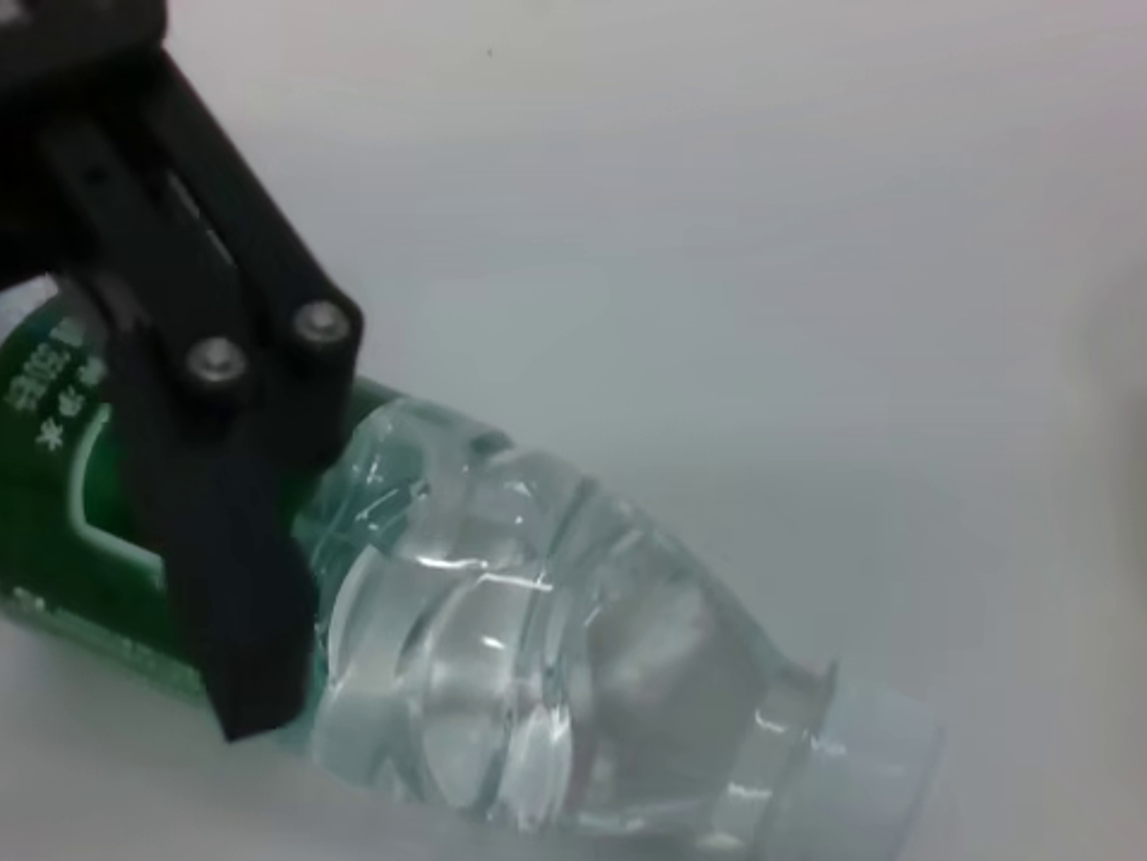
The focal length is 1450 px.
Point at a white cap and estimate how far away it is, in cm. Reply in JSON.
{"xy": [836, 826], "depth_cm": 20.6}
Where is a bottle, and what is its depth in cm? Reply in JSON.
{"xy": [538, 670], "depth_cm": 20.6}
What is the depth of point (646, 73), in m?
0.374
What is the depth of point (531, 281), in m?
0.322
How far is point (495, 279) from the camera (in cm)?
32.2
